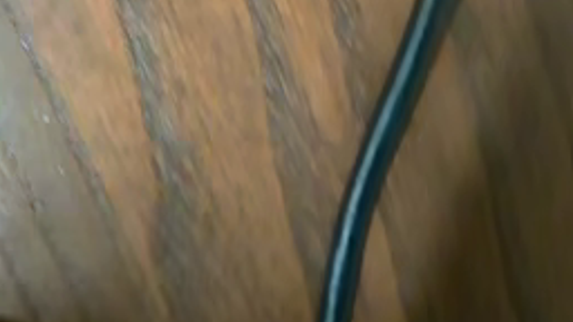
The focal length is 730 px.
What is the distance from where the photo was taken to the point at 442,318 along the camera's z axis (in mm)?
114

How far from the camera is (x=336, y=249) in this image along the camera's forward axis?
10.8 centimetres

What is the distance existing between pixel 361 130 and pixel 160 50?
3.2cm

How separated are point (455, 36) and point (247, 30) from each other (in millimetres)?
32

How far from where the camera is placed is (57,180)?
99 mm

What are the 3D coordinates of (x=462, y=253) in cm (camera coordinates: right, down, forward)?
(2.8, 1.5, 11.4)

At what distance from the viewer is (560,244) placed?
0.387 feet

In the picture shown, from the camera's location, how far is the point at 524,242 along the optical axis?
0.116 metres

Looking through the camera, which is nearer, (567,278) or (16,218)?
(16,218)

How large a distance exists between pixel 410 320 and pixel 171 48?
0.055 m

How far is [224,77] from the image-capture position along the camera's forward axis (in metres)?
0.103

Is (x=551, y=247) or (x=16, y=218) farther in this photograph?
(x=551, y=247)

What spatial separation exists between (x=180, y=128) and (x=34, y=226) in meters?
0.024

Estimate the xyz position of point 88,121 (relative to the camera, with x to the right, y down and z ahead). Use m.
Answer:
(-0.027, -0.005, 0.099)

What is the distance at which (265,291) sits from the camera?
0.107 meters

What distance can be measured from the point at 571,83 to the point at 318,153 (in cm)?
4.3

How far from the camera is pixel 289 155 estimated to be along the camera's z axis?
0.348ft

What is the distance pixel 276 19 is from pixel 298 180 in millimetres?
23

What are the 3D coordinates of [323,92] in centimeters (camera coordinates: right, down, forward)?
(0.5, -1.0, 10.7)

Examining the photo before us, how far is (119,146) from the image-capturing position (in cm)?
10.0
